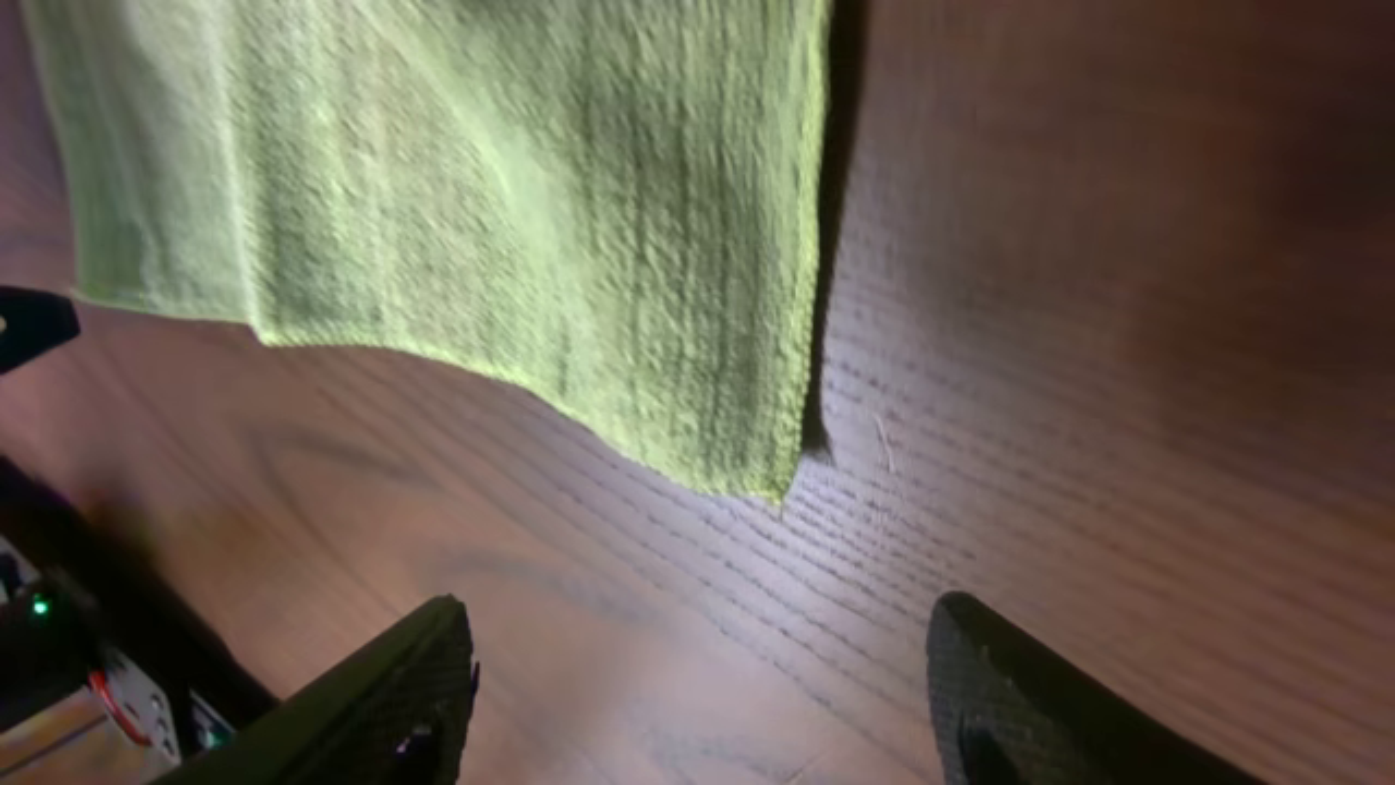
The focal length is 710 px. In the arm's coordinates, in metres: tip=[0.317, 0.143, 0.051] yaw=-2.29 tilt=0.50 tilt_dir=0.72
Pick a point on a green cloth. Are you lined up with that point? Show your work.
Green cloth: pixel (482, 184)
Going straight down, the gripper lands at: (838, 460)
Error right in the picture ≈ -0.092 m
Error up in the picture ≈ 0.051 m
Picture right, in the arm's axes = (cos(yaw), sin(yaw)) = (cos(-2.29), sin(-2.29)) = (-0.659, -0.752)
Picture up, in the arm's axes = (-sin(yaw), cos(yaw)) = (0.752, -0.659)
Move = error right × picture right + error up × picture up = -0.092 × (-0.659, -0.752) + 0.051 × (0.752, -0.659) = (0.099, 0.036) m
Goal = tip + move = (0.317, 0.143) + (0.099, 0.036) = (0.416, 0.179) m
Length of the move = √(0.099² + 0.036²) = 0.105 m
Lined up (within 0.02 m)? 0.105 ≥ 0.02, so no
